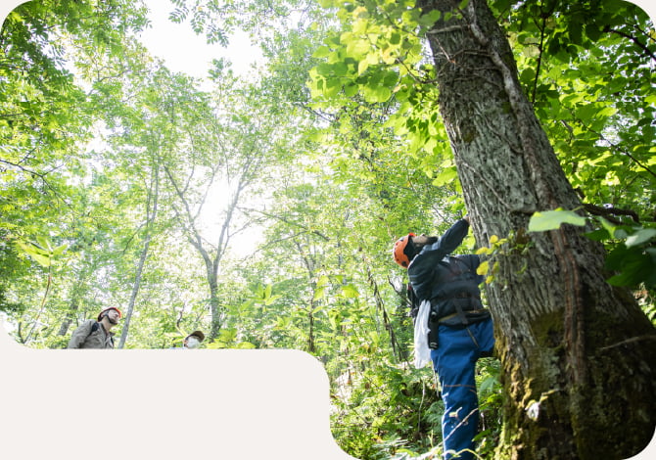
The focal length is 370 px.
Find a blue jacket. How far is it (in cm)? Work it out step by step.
Location: (447, 275)
Opposite edges: (443, 235), (452, 323)
Size in pixels = sqrt((452 - 443)**2 + (323 - 235)**2) = 88 px
Physical size ~ 62.0 cm
Distance from the camera = focal length * physical size / size in pixels = 370 * 62.0 / 88 = 260.7 cm
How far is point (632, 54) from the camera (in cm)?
235.6
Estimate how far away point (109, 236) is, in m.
2.631
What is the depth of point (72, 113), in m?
2.683
